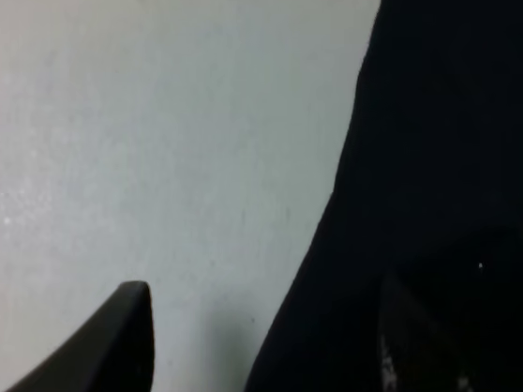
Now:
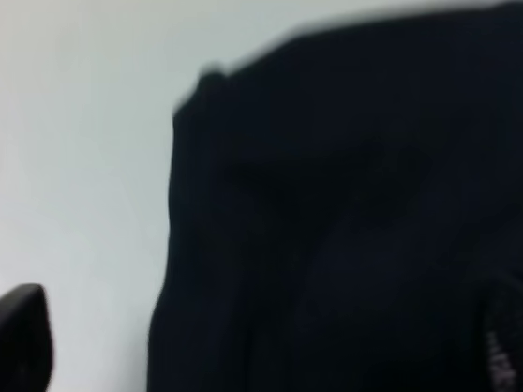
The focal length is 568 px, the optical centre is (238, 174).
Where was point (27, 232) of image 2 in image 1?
out of view
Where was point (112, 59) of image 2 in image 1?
out of view
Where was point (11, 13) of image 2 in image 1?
out of view
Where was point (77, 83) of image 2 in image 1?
out of view
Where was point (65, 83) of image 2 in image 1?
out of view
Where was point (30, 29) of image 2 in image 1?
out of view
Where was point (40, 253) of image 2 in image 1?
out of view
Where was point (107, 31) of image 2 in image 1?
out of view
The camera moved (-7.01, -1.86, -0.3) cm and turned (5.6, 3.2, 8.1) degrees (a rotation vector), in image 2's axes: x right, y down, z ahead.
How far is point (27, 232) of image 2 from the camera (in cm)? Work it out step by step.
Match in image 1: out of view, so can't triangulate
Depth by eye ≈ 18.8 cm
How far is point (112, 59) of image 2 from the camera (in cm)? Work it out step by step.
Match in image 1: out of view, so can't triangulate
Depth by eye ≈ 20.3 cm
